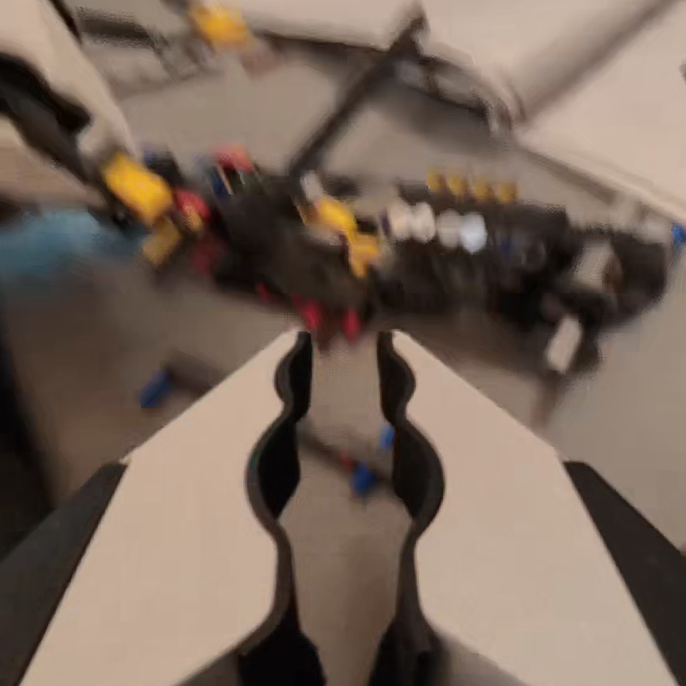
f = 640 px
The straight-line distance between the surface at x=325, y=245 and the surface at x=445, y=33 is 0.100 m.
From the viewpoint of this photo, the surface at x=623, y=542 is 0.079 m away.
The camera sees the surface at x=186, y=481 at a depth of 0.090 m.
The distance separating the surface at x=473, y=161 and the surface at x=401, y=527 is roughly 0.151 m.
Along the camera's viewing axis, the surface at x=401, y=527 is 0.184 m out.
